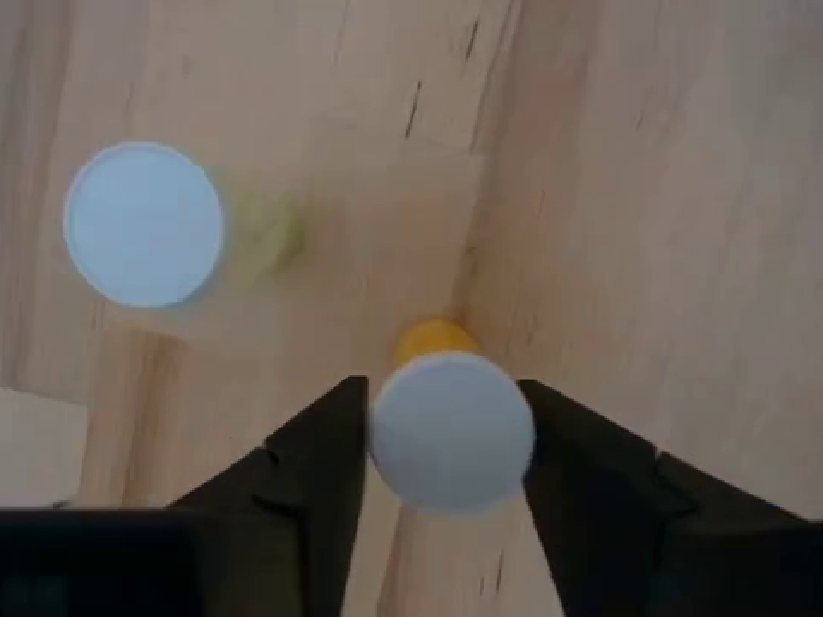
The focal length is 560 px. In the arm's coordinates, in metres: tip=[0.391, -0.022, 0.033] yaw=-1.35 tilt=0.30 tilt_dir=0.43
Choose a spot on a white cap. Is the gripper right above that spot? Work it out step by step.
White cap: pixel (143, 203)
Going straight down, the gripper lands at: (451, 410)
Offset right in the picture ~ -0.048 m
Offset up in the picture ~ 0.037 m
Picture right, in the arm's axes = (cos(yaw), sin(yaw)) = (cos(-1.35), sin(-1.35)) = (0.219, -0.976)
Picture up, in the arm's axes = (-sin(yaw), cos(yaw)) = (0.976, 0.219)
Move = offset right * picture right + offset up * picture up = -0.048 * (0.219, -0.976) + 0.037 * (0.976, 0.219) = (0.026, 0.055) m
Goal = tip + move = (0.391, -0.022) + (0.026, 0.055) = (0.417, 0.033) m
Length of the move = sqrt(0.026**2 + 0.055**2) = 0.061 m
Lined up (within 0.02 m)? 0.061 >= 0.02, so no
